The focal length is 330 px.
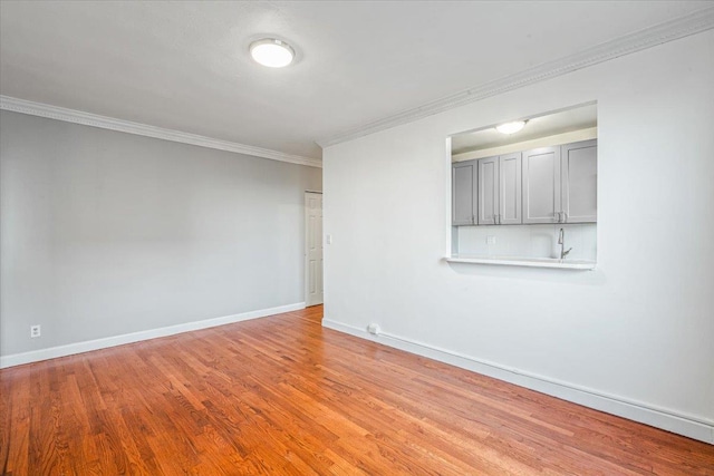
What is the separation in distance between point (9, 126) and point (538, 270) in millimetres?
5234

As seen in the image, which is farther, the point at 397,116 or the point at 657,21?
the point at 397,116

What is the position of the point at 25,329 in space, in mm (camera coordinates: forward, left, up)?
(3344, 3409, -940)

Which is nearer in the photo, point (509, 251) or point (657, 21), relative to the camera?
point (657, 21)

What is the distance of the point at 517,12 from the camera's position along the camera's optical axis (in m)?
1.99

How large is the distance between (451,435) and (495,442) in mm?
269

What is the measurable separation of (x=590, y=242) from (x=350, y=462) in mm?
3527

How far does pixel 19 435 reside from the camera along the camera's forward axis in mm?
2117

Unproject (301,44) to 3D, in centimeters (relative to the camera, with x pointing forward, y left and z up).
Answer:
(230, 39, 137)

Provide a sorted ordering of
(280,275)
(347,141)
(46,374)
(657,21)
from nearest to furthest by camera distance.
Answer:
1. (657,21)
2. (46,374)
3. (347,141)
4. (280,275)

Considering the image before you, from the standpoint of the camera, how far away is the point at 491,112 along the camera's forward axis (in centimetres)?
299

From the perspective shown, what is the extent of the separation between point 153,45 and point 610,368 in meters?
4.02

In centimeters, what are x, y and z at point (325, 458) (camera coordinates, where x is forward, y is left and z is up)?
(188, 18, -128)

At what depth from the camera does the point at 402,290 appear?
3740 millimetres

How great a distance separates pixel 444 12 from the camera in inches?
78.3

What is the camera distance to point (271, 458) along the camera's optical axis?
74.2 inches

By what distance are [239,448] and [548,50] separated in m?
3.42

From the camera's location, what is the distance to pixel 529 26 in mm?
2121

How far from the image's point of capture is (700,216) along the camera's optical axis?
204cm

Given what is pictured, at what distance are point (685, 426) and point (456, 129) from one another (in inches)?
110

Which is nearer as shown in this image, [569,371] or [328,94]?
[569,371]

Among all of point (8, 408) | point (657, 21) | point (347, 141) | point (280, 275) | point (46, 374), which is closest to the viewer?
point (657, 21)

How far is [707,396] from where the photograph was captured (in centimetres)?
203
